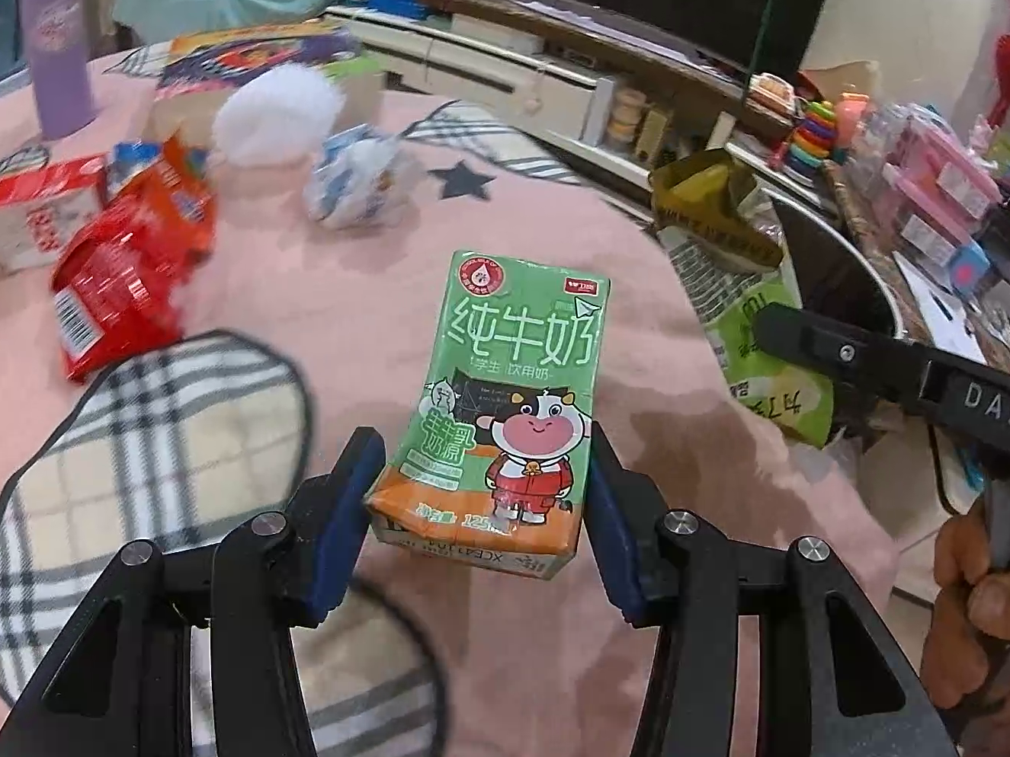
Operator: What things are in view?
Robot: Carton, red packet, crumpled plastic, white fluffy ball, purple bottle, stacking rings, gripper
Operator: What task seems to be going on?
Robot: A gripper is picking up or holding a small carton above a cloth-covered surface.
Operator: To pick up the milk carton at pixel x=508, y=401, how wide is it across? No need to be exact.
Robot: 4 centimetres
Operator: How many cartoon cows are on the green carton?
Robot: One
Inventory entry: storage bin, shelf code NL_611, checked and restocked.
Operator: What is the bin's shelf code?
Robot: NL_611
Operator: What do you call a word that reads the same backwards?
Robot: A palindrome
